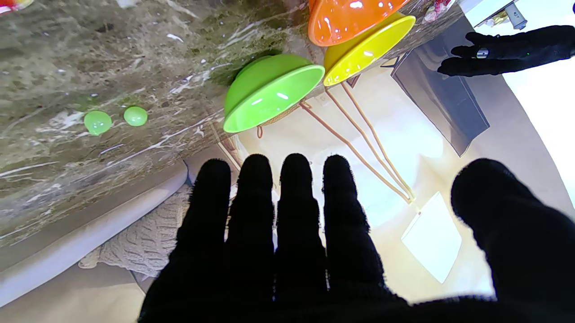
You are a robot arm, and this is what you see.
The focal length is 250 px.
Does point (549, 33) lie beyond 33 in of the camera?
nope

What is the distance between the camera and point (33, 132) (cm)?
19.8 cm

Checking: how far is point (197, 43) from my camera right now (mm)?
206 mm

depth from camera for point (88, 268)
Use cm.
43.5 cm

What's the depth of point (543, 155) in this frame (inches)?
45.6 in

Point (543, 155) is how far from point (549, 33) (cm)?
117.9 cm

